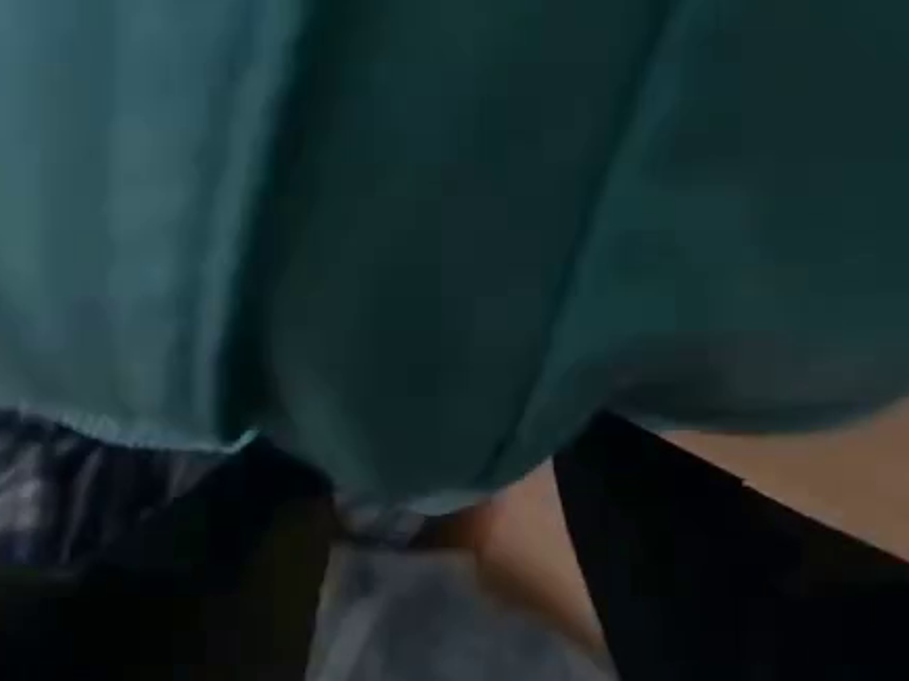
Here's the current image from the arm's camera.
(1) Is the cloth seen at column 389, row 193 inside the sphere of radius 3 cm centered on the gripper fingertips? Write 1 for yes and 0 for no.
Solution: 0
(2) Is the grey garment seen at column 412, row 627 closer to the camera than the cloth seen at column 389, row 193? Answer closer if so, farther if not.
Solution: Farther.
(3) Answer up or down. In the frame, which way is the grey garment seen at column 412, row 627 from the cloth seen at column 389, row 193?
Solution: Down.
